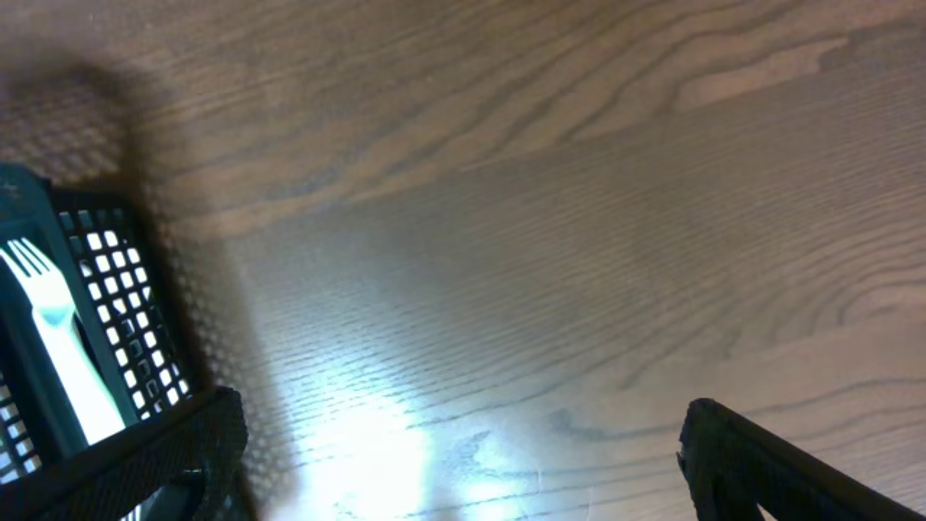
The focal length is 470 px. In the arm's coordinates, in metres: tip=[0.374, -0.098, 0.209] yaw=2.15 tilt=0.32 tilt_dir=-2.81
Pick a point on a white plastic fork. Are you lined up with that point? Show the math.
White plastic fork: pixel (39, 277)
Where the gripper would land: (434, 270)
Gap right in the picture ≈ -0.239 m
Gap up in the picture ≈ -0.002 m
Picture right, in the arm's axes = (cos(yaw), sin(yaw)) = (cos(2.15), sin(2.15)) = (-0.547, 0.837)
Picture up, in the arm's axes = (-sin(yaw), cos(yaw)) = (-0.837, -0.547)
Move = gap right × picture right + gap up × picture up = -0.239 × (-0.547, 0.837) + (-0.002) × (-0.837, -0.547) = (0.132, -0.199) m
Goal = tip + move = (0.374, -0.098) + (0.132, -0.199) = (0.506, -0.297) m
Distance to move = √(0.132² + (-0.199)²) = 0.239 m
Lined up (within 0.02 m)? 0.239 ≥ 0.02, so no
